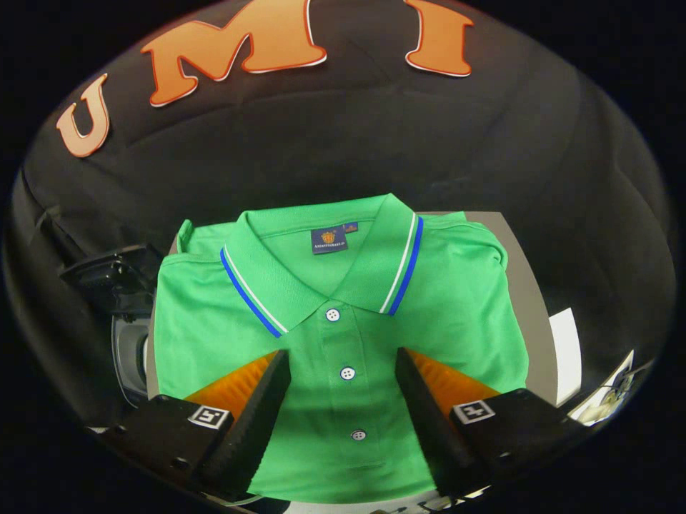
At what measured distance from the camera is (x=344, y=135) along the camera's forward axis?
0.472m

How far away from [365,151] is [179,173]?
19.69 inches

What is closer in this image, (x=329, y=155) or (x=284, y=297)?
(x=284, y=297)

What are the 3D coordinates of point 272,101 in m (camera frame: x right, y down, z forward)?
(-0.148, -0.381, 0.358)

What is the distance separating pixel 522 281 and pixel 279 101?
55.8 cm

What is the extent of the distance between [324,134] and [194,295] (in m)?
0.481

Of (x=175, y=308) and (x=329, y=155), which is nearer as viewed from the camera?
(x=175, y=308)

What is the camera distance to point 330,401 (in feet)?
0.381

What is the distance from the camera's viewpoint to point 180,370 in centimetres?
12.0

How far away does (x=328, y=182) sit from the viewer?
0.600 m

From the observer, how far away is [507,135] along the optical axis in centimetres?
45.2

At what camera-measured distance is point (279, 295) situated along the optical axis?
15.9 cm

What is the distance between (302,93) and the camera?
0.356 metres

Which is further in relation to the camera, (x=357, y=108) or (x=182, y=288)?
(x=357, y=108)

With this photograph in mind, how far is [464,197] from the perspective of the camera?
0.695 meters

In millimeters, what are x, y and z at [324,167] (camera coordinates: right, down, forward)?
(-48, -266, 552)

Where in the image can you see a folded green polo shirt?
[334,335]

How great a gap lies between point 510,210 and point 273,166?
0.930 m
